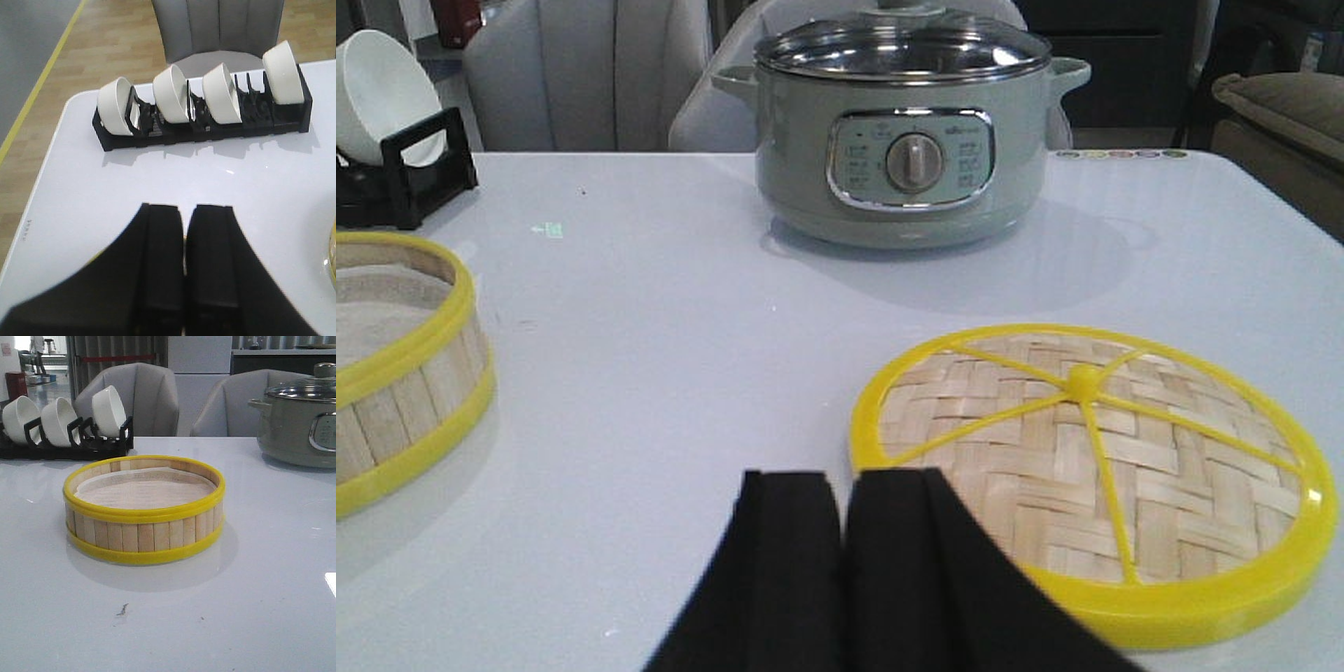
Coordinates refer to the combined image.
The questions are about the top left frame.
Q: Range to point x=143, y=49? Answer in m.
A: 2.721 m from the camera.
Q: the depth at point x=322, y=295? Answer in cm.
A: That's 44.7 cm.
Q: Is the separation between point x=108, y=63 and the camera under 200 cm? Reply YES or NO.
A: NO
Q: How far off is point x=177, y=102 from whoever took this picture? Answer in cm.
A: About 62.1 cm from the camera.
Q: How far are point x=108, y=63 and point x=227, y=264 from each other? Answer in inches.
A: Roughly 108.2 in.
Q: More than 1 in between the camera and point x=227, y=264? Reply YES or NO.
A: YES
